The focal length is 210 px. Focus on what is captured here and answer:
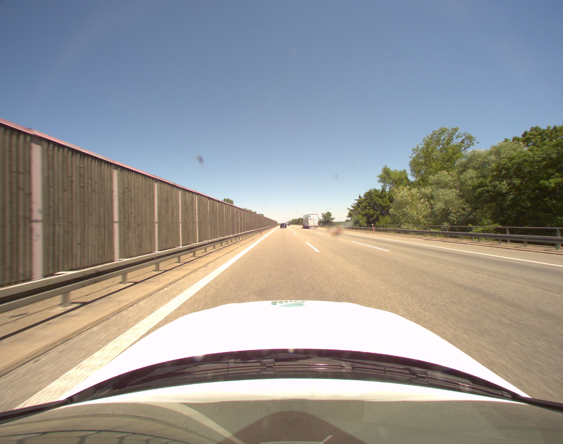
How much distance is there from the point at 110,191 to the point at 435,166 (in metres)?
56.2

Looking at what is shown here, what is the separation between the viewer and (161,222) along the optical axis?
8683mm

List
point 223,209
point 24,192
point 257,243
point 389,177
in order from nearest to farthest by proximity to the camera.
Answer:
point 24,192 < point 257,243 < point 223,209 < point 389,177

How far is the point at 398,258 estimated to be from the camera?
884 centimetres

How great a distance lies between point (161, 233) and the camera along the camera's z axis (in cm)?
865

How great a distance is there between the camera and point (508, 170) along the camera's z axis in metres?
19.3

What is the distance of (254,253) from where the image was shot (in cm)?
1079

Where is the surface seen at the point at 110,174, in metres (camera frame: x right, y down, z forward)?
(-5.11, -1.32, 6.14)

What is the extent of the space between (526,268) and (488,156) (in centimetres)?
2335

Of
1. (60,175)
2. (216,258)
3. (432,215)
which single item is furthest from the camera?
(432,215)

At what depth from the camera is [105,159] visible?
596 cm

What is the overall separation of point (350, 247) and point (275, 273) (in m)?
7.60

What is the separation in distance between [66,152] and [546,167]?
29.3 meters

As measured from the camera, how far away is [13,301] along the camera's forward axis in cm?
272

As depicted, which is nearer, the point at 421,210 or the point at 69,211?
the point at 69,211

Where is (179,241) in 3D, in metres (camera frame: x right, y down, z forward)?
(-5.14, 0.98, 10.23)

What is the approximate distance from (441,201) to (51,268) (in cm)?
3107

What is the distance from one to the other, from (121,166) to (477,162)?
33.8 meters

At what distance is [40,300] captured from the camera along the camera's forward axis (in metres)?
2.98

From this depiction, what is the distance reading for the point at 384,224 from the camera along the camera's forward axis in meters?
35.0

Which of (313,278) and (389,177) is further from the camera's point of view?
(389,177)

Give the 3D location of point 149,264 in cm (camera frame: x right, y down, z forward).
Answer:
(-347, 111, 536)
